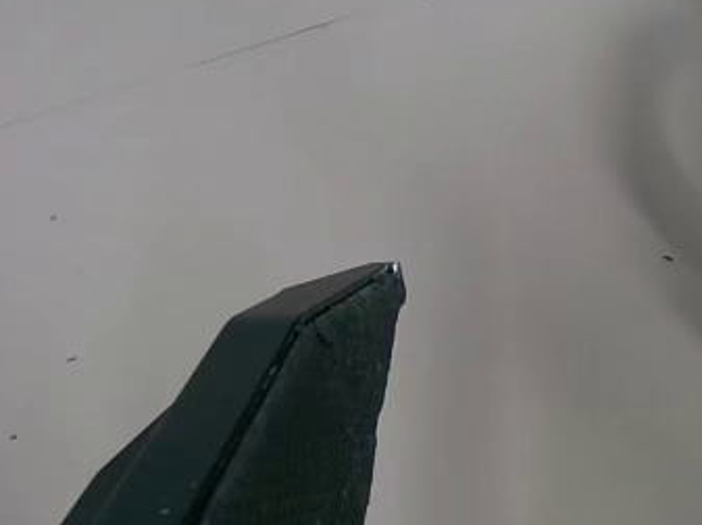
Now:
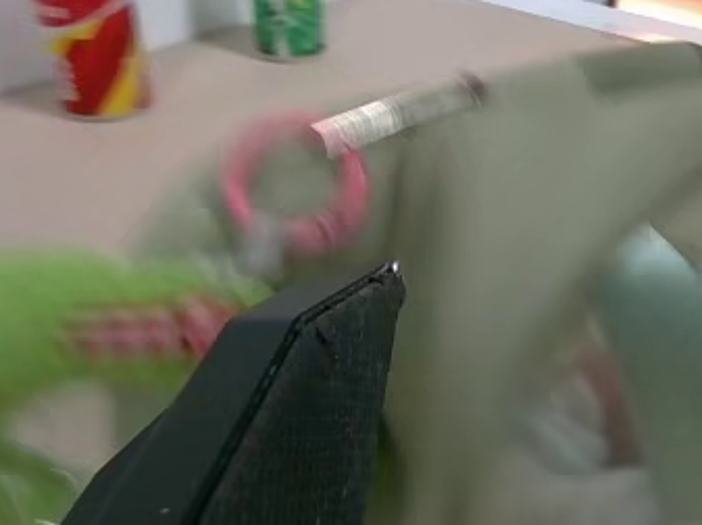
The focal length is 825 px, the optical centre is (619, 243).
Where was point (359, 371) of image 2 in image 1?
on the gripper
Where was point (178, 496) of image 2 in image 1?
on the gripper
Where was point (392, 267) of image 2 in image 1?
on the gripper
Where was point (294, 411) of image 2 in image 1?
on the gripper
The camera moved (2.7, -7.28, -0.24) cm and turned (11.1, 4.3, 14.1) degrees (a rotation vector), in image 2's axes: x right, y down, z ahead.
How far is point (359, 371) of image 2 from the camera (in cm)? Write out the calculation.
Same point in image 1: it moves with the camera, so can't triangulate
Depth by eye ~ 8.8 cm
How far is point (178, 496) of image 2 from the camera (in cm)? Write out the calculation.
Same point in image 1: it moves with the camera, so can't triangulate
Depth by eye ~ 5.8 cm
